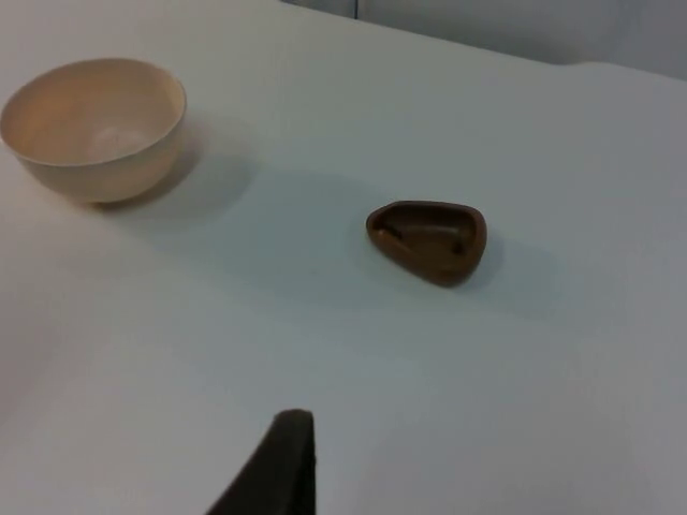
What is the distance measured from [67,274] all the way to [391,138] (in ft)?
1.033

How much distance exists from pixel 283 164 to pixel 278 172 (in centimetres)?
1.1

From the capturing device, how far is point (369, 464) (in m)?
0.407

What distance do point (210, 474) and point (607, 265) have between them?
34.0cm

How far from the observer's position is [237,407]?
43.2cm

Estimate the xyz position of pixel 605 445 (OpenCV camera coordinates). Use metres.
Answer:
(0.167, 0.107, 0.418)

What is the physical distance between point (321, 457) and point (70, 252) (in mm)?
268

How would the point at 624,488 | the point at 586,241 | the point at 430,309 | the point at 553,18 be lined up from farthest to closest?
the point at 553,18 > the point at 586,241 > the point at 430,309 > the point at 624,488

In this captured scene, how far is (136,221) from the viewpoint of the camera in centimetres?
54.8

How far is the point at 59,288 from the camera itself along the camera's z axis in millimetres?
500

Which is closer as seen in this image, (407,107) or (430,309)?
(430,309)

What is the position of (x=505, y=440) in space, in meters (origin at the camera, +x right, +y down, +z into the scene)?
(0.104, 0.105, 0.419)

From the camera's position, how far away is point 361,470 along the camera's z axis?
404 mm

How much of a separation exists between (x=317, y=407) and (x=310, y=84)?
1.271 ft

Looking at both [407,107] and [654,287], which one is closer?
[654,287]

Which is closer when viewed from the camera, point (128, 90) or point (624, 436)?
point (624, 436)

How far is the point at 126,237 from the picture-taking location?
0.536m

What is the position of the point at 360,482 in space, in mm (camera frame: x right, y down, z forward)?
(11, 125, 399)

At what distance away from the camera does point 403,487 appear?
1.302 feet

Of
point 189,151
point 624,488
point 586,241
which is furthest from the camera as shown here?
point 189,151

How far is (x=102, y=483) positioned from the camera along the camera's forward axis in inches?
15.66

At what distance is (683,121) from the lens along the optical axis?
0.655 m

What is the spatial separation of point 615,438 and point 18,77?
0.655 m
